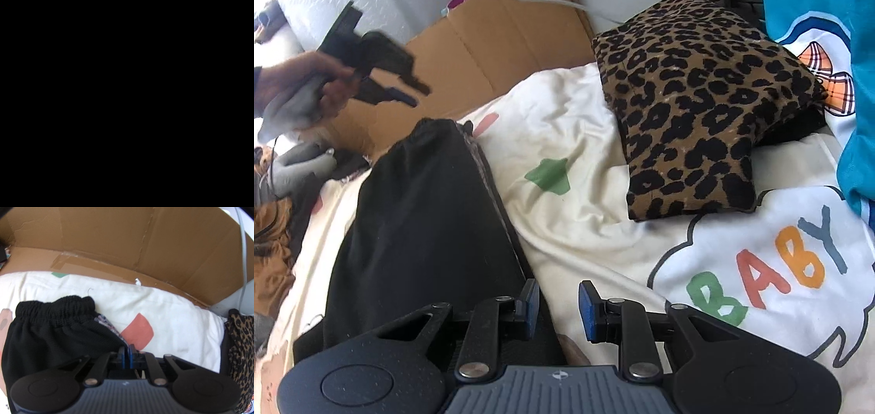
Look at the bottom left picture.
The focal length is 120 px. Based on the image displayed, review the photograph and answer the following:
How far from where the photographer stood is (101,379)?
6.0 centimetres

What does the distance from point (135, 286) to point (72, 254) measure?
0.195 m

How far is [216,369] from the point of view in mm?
190

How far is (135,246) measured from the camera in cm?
20.1

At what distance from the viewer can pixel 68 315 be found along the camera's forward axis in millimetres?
132

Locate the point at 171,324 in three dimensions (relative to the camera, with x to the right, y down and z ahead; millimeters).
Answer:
(85, 11, 210)

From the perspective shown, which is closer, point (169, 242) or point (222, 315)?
point (169, 242)

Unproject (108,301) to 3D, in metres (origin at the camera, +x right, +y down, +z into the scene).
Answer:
(-0.032, -0.031, 0.209)

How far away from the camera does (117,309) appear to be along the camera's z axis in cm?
20.6

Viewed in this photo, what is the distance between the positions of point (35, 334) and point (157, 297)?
217 millimetres

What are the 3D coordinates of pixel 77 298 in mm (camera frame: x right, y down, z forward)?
(-64, -26, 143)

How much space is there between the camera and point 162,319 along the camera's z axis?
0.211 metres

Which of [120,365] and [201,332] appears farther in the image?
[201,332]

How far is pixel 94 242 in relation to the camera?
0.215 metres

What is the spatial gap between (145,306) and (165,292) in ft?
0.181

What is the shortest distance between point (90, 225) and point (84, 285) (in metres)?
0.131

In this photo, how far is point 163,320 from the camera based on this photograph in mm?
211

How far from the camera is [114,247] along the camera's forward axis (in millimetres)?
218

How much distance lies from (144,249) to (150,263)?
0.037 metres

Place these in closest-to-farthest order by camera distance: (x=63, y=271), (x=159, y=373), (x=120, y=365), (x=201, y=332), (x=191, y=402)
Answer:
(x=191, y=402), (x=159, y=373), (x=120, y=365), (x=201, y=332), (x=63, y=271)

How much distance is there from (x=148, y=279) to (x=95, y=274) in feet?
0.404

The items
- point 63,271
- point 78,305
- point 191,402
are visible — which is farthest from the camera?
point 63,271

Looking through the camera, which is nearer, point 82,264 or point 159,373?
point 159,373
